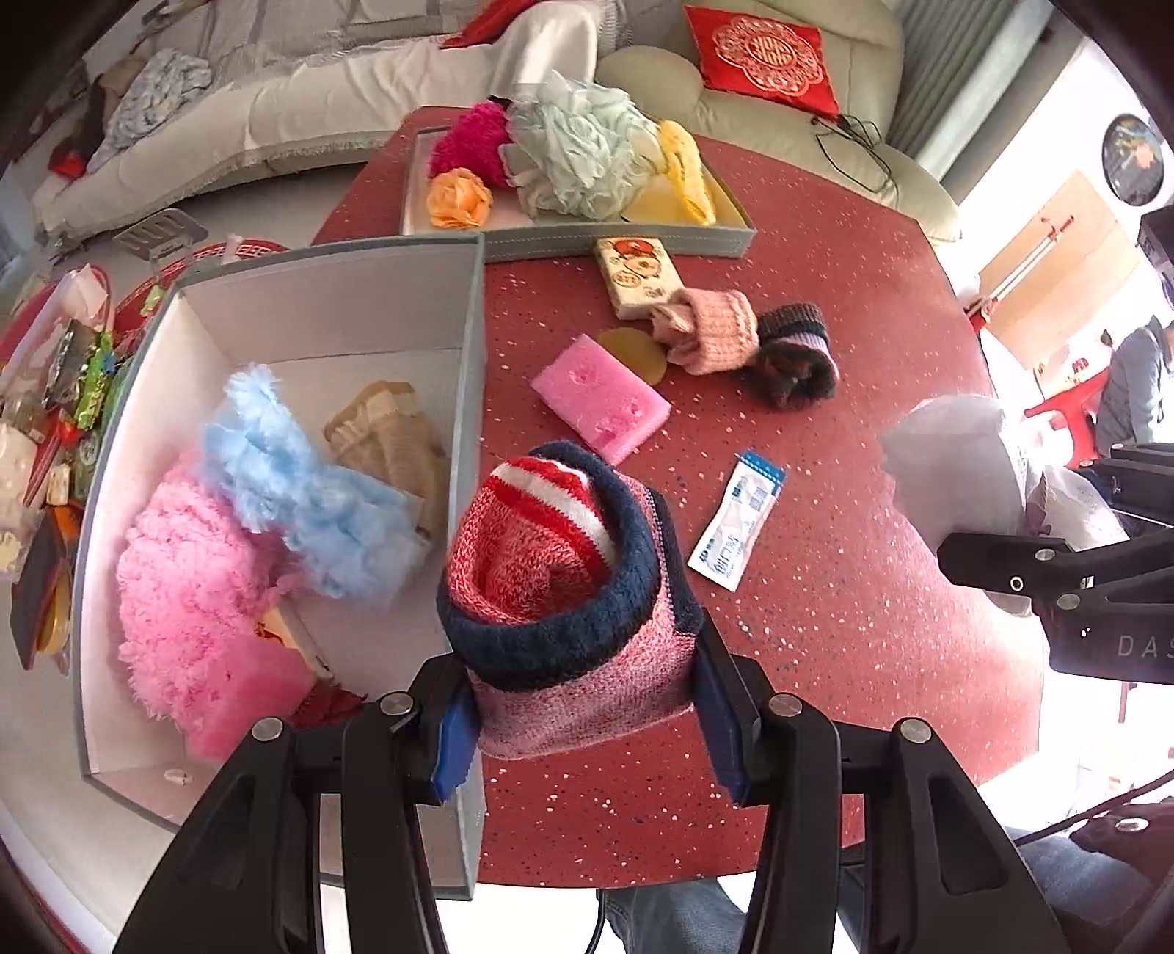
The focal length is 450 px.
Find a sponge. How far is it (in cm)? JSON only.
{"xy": [600, 397], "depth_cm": 25.7}
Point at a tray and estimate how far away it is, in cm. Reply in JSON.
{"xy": [624, 242], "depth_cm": 30.8}
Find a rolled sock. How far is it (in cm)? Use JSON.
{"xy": [566, 580], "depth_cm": 8.8}
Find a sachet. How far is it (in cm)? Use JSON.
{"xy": [738, 533], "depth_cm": 26.9}
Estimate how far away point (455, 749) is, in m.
0.07
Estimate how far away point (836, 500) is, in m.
0.29
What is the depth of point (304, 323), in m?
0.23
